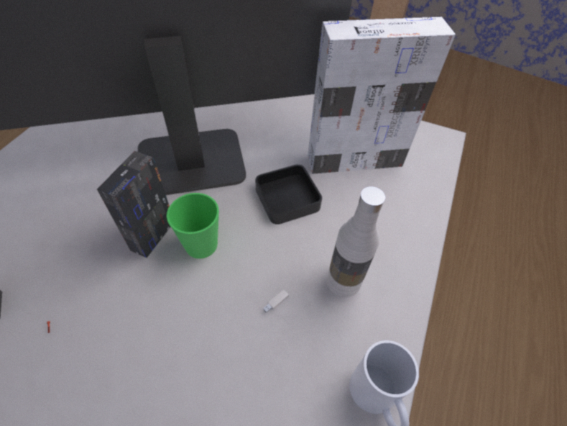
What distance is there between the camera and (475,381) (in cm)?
136.7

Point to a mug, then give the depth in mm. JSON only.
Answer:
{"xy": [389, 377], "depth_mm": 563}

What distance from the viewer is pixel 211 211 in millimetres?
657

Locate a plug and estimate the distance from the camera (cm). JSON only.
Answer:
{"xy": [276, 301], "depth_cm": 62.4}

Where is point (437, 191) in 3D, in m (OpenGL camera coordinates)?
(0.319, 0.044, -0.793)

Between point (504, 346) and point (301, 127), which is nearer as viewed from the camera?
point (301, 127)

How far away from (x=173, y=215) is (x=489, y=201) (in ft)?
5.680

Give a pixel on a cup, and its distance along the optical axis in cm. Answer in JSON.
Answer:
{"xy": [195, 219], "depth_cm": 68.3}

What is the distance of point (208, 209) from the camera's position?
66.0 cm

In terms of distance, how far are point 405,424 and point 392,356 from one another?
8.8 cm

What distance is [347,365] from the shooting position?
0.575 metres

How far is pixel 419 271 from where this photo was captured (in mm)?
677

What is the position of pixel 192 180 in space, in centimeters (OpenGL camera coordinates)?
(-18.7, 6.7, -77.7)

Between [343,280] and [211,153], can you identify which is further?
[211,153]

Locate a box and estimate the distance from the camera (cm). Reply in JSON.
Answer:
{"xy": [137, 203], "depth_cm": 59.2}

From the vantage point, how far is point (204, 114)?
92.0 centimetres

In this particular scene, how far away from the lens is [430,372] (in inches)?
54.40

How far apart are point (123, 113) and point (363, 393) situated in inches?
23.70

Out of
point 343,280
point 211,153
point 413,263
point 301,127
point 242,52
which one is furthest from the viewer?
point 301,127

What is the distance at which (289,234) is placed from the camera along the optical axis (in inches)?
28.17

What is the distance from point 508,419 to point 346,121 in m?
1.235
